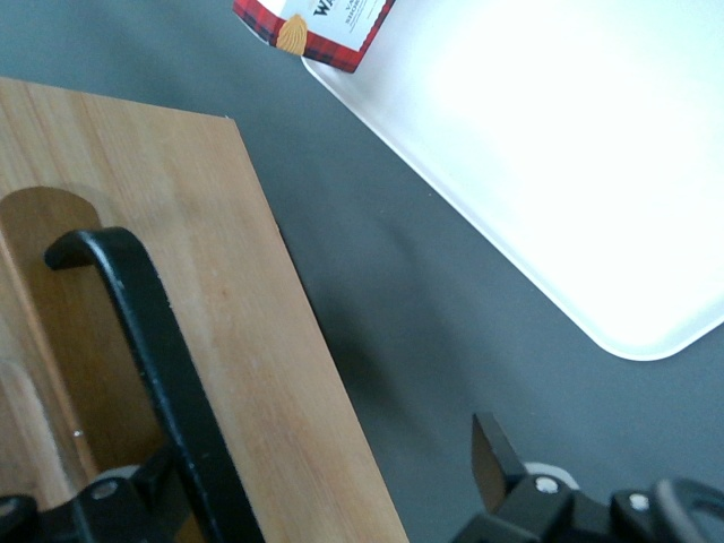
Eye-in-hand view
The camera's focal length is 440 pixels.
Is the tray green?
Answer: No, it's white.
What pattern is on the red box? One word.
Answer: Plaid
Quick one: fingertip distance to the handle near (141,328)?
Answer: 76 millimetres
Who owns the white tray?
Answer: I can't tell from the photo who owns it.
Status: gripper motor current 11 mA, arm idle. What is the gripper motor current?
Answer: The gripper motor current is 11 mA.
